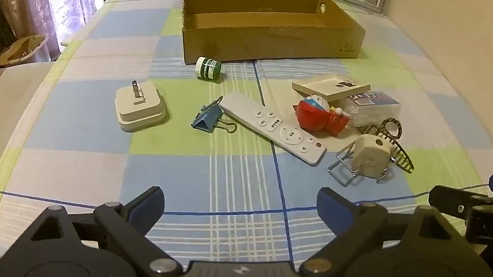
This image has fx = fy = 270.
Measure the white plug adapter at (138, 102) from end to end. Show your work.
Real size ≈ 6.0 cm
Edge pixels: (132, 81), (146, 127)
Apparent size = √((146 − 132)² + (127 − 81)²) = 48 px
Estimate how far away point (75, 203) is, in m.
0.239
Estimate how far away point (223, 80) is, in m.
0.401
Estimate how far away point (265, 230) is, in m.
0.244
